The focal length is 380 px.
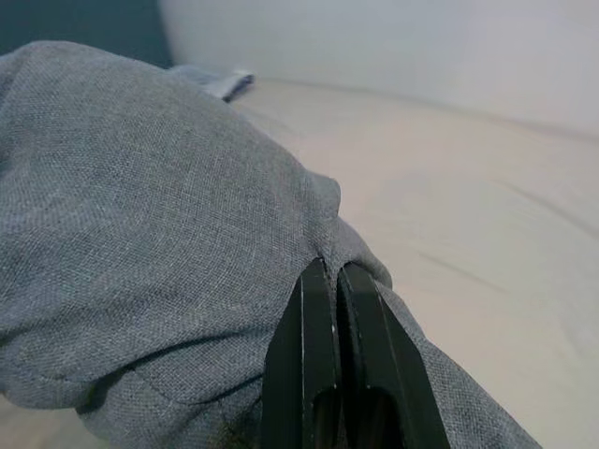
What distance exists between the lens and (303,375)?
0.069 meters

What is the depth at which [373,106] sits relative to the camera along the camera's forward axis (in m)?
0.875

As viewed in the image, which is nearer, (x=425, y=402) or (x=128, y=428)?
(x=425, y=402)

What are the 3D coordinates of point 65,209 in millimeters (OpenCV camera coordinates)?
(-62, -3, 100)

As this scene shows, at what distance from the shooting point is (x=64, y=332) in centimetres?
9.3

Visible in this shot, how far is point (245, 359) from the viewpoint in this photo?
95 mm

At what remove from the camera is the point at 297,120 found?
84.3cm

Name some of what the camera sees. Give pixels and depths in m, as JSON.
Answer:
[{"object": "cloth", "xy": [141, 206], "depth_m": 0.106}]

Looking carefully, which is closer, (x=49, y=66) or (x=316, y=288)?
(x=316, y=288)

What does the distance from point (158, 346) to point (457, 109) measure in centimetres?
90.9

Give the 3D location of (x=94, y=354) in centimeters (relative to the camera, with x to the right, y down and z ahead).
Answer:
(-5.0, 3.3, 9.2)

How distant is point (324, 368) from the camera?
7.1cm

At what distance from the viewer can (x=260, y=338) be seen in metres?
0.099

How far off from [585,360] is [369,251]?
45.6cm

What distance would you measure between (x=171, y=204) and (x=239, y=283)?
3.0 centimetres

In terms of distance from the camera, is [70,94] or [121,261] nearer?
[121,261]

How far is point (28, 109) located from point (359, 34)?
35.39 inches

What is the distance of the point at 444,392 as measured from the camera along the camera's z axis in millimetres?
92
